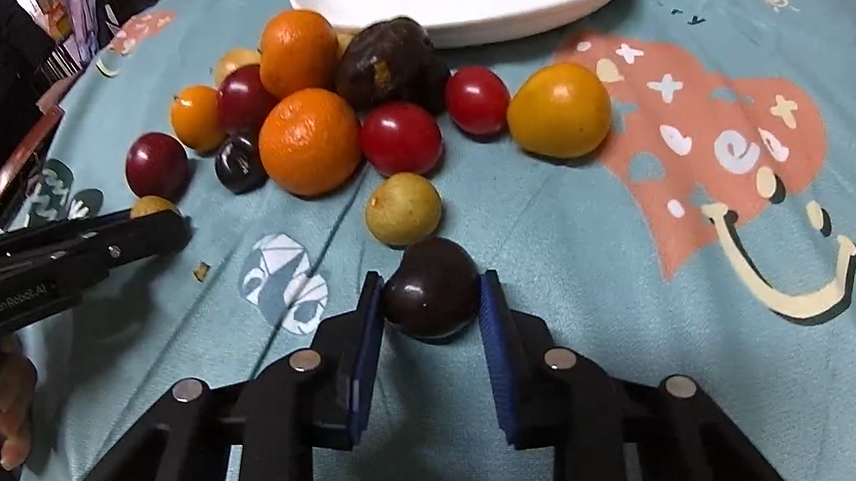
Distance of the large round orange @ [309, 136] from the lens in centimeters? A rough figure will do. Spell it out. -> fifteen centimetres
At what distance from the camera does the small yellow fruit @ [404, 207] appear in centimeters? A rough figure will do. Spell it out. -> fourteen centimetres
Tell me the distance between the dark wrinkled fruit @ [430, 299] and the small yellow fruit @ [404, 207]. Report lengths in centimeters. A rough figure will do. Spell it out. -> four centimetres
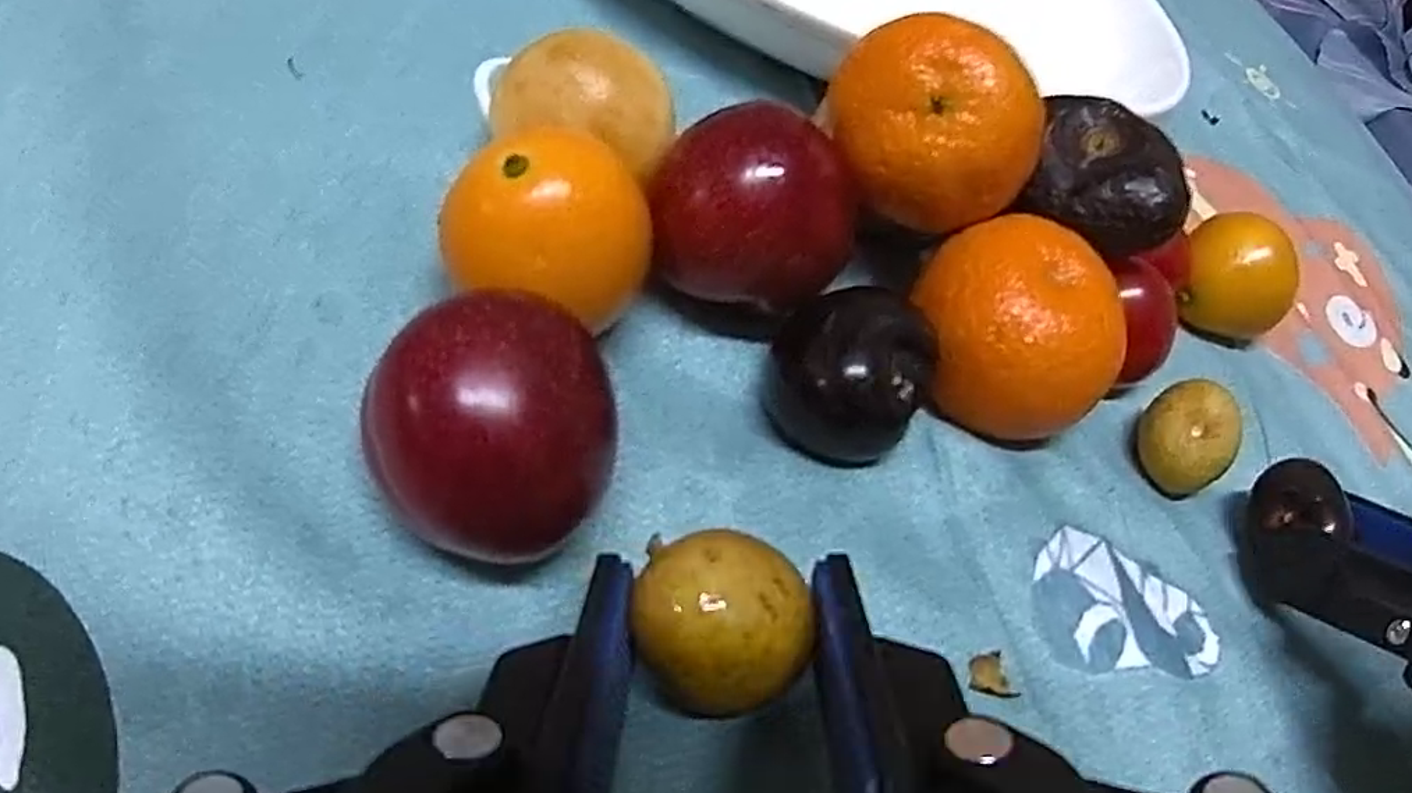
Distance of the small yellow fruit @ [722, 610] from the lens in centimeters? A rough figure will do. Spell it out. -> ten centimetres
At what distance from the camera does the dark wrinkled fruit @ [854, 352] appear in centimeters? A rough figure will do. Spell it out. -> fifteen centimetres
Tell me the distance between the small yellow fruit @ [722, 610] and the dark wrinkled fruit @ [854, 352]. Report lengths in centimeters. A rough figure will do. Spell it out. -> six centimetres
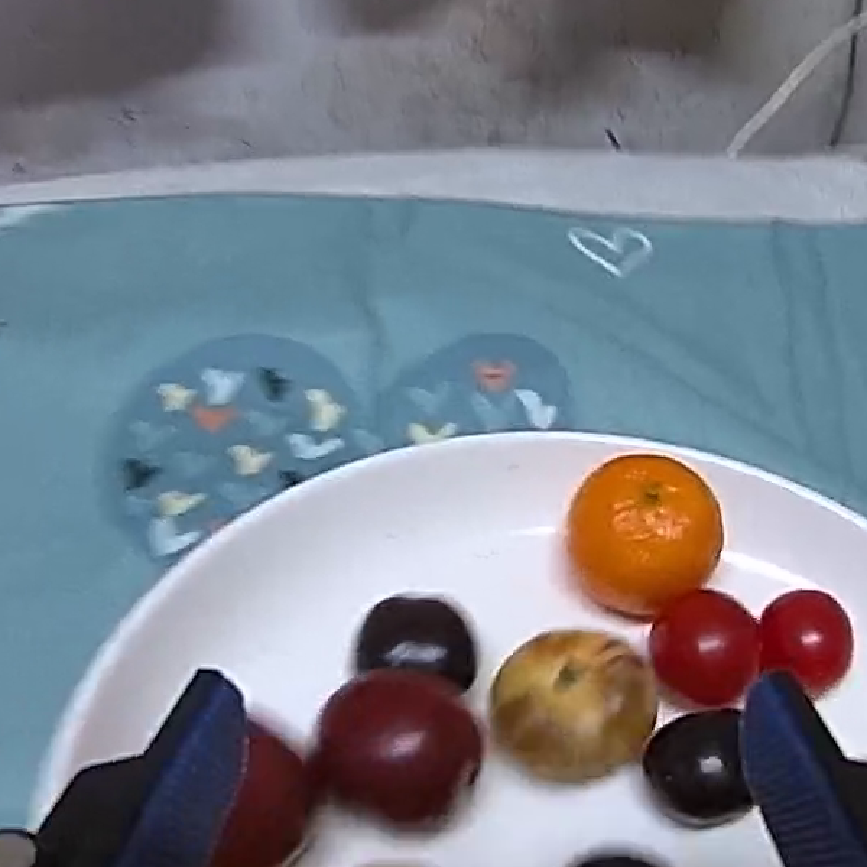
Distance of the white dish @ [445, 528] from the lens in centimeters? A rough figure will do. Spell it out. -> twenty-six centimetres
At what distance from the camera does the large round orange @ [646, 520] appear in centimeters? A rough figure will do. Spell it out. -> twenty-four centimetres
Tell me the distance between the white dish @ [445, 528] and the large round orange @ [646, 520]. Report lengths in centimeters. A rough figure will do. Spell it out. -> six centimetres
